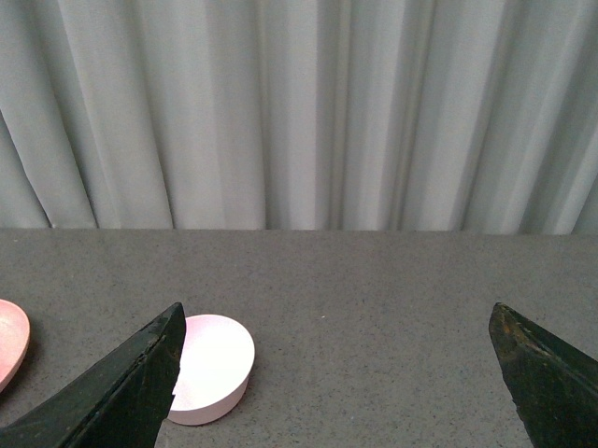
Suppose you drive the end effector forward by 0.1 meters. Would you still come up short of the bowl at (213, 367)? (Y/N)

Y

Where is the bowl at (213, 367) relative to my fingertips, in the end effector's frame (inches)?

left 4.3 inches, down 11.3 inches and forward 8.5 inches

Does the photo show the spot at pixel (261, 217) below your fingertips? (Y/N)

N

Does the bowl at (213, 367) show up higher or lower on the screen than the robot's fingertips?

lower

